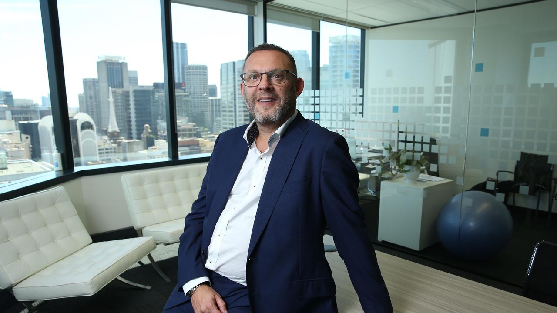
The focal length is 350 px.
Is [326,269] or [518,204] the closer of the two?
[326,269]

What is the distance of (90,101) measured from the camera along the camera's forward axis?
364 centimetres

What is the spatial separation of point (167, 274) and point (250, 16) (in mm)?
3520

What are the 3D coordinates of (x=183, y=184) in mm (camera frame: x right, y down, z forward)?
(-993, 293, 3652)

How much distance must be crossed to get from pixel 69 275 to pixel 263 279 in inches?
65.4

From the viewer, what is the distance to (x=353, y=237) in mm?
1181

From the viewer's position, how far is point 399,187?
3482 millimetres

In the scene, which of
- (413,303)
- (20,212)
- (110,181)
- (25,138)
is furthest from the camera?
(110,181)

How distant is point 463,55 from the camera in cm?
288

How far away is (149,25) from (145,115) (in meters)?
1.03

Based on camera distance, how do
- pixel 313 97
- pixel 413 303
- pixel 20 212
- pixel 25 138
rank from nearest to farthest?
1. pixel 413 303
2. pixel 20 212
3. pixel 25 138
4. pixel 313 97

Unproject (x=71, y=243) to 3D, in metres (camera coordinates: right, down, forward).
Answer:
(-1.59, 0.67, 2.69)

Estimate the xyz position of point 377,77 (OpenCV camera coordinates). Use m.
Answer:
(1.00, -0.80, 3.54)

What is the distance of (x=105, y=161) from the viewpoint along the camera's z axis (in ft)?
12.5

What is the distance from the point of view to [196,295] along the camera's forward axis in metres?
1.35

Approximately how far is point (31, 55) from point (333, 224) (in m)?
3.30

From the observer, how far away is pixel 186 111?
4375 millimetres

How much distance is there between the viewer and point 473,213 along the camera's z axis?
2934 millimetres

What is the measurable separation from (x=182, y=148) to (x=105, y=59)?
1309 mm

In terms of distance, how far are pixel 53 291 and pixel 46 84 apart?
207cm

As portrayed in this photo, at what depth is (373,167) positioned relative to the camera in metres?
3.71

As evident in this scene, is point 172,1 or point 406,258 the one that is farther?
point 172,1

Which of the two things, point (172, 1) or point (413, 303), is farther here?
point (172, 1)
